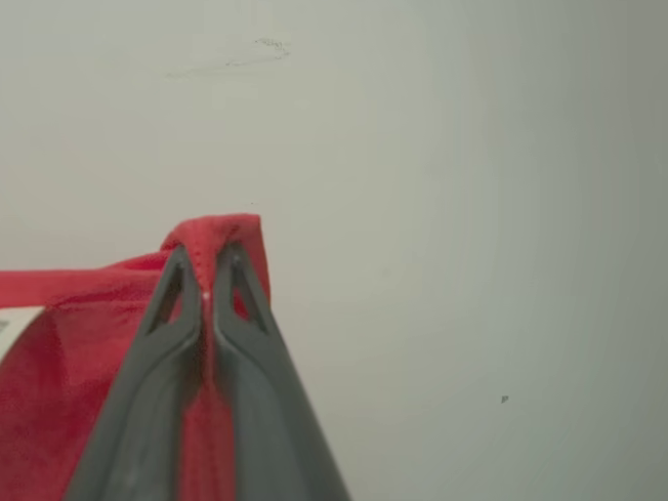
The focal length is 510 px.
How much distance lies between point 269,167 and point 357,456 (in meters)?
0.21

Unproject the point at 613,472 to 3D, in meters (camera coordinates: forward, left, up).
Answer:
(0.382, -0.187, -0.152)

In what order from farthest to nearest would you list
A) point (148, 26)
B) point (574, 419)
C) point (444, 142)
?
point (574, 419), point (444, 142), point (148, 26)

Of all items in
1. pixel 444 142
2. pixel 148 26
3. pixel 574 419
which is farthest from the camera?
pixel 574 419

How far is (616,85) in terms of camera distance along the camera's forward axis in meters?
0.35

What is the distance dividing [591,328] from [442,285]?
0.10 metres

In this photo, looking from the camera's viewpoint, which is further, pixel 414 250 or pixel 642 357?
pixel 642 357

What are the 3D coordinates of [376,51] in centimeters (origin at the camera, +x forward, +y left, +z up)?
(32.7, -2.6, 12.6)

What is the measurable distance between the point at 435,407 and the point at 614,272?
0.462ft

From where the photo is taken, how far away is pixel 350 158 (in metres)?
0.32

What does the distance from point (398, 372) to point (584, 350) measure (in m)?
0.12

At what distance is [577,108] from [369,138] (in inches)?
5.18

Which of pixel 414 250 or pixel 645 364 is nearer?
pixel 414 250

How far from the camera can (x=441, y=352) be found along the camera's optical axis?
1.136 ft

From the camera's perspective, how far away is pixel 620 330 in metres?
0.36

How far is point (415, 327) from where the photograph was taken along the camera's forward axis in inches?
13.41

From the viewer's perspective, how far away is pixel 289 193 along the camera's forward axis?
1.033 ft

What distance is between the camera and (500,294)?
1.142ft

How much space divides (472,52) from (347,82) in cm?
8.1

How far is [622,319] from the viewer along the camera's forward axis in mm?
364

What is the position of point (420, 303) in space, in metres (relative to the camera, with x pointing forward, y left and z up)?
(0.339, -0.053, -0.034)

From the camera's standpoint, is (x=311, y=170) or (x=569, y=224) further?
(x=569, y=224)

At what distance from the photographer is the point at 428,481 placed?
0.36 metres
